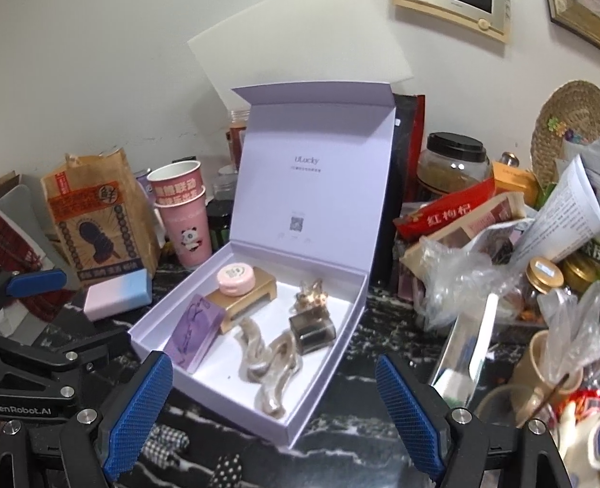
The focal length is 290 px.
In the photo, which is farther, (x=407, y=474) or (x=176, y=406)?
(x=176, y=406)

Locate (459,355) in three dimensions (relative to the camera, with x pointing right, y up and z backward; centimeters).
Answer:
(15.7, -10.2, -23.9)

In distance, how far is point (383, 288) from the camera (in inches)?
17.19

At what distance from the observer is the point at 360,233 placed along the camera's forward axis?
37.3 cm

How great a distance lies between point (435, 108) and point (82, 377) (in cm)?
65.2

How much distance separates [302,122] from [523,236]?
369 millimetres

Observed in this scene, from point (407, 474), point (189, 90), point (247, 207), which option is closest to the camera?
point (407, 474)

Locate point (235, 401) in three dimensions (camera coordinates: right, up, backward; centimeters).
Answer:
(-5.5, -13.8, -22.8)

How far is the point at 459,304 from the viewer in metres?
0.277

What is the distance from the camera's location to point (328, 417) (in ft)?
0.876

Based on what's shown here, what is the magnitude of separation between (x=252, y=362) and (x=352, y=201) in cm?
22.9

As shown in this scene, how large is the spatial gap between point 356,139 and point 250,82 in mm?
252

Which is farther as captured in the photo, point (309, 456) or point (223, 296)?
point (223, 296)

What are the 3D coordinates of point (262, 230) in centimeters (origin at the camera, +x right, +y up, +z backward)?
(-5.6, 2.1, -43.2)

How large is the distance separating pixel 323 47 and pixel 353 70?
67mm

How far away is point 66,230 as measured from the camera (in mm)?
382

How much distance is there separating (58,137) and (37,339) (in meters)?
0.724

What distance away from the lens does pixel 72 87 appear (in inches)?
23.34

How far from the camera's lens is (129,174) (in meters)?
0.415

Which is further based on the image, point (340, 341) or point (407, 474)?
point (340, 341)

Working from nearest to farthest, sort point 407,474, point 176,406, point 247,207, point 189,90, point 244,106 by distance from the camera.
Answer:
point 407,474, point 176,406, point 247,207, point 244,106, point 189,90

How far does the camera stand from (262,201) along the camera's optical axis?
0.428 m

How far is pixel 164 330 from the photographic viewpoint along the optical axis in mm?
352
